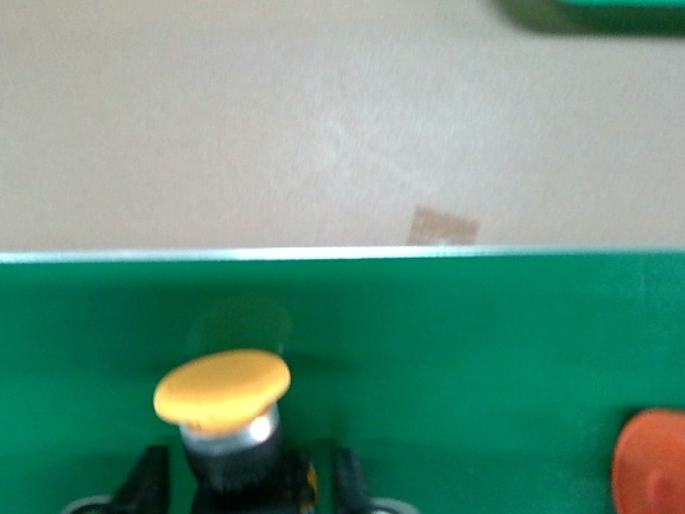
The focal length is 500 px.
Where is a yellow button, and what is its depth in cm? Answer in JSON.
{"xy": [213, 394], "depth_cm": 13.1}
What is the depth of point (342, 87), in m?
0.21
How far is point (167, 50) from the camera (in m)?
0.21
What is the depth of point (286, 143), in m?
0.21
